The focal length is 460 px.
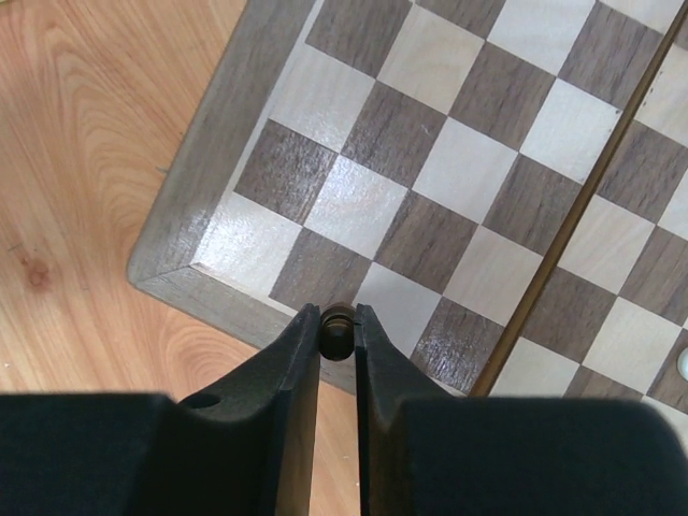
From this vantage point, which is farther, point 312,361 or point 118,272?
point 118,272

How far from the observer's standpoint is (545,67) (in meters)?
0.168

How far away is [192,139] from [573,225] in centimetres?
14.9

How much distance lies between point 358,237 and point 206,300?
0.211 ft

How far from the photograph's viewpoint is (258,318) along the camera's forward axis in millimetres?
182

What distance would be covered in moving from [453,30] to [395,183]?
0.196 feet

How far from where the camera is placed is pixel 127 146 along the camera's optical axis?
20.2 centimetres

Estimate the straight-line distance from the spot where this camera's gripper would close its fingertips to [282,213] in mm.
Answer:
51

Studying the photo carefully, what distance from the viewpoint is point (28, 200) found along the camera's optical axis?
20.6cm

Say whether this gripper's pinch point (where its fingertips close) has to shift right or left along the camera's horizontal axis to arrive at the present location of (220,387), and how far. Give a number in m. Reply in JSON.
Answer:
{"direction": "left", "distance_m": 0.020}

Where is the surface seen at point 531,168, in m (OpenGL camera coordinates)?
(0.071, 0.034, -0.172)

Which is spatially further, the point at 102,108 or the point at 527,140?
the point at 102,108

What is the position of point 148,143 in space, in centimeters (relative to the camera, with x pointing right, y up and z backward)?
(-8.4, 5.0, -20.2)

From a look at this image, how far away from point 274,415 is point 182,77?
0.174 metres

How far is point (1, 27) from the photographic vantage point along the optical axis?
19.8cm

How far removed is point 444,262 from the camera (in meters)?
0.177

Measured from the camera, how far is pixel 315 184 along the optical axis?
0.578ft

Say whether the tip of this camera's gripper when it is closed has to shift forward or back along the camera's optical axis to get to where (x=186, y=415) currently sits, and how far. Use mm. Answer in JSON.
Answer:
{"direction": "back", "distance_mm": 109}

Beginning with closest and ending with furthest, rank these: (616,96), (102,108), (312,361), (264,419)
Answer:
(264,419), (312,361), (616,96), (102,108)

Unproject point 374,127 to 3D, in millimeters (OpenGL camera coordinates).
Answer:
(12, 49, -173)

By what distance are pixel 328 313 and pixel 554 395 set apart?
0.333ft

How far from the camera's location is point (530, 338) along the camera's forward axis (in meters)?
0.179

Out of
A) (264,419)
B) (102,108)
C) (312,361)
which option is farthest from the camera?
(102,108)

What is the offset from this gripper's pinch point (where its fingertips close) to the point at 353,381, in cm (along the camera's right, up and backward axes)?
(0.5, -3.0, -3.4)

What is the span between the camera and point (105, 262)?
0.208m

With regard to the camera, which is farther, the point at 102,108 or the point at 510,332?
the point at 102,108
